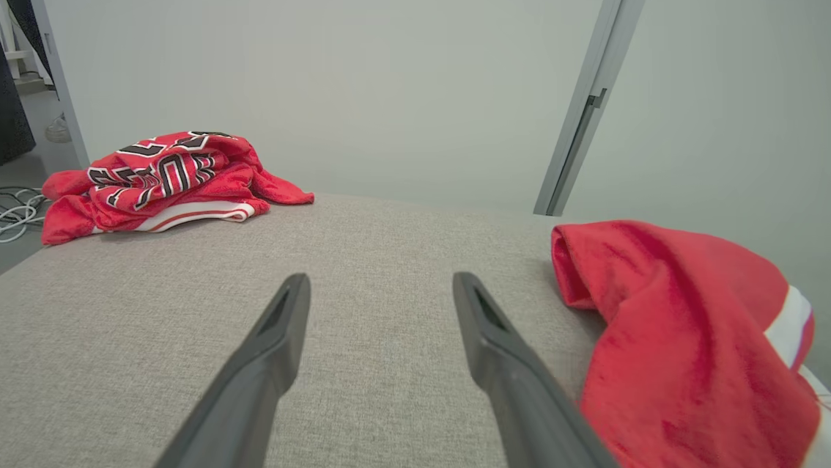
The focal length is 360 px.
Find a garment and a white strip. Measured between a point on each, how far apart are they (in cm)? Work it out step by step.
Garment: at (186, 177), depth ≈ 32.0 cm
White strip: at (785, 331), depth ≈ 21.2 cm
Gap across the image ≈ 44.2 cm
Depth gap = 32.0 - 21.2 = 10.8 cm
Straight-line distance = √(gap across the image² + depth gap²) = √(44.2² + 10.8²) = 45.5 cm
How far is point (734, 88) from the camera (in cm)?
60.8
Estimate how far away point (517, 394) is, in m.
0.06
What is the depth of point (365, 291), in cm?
27.5
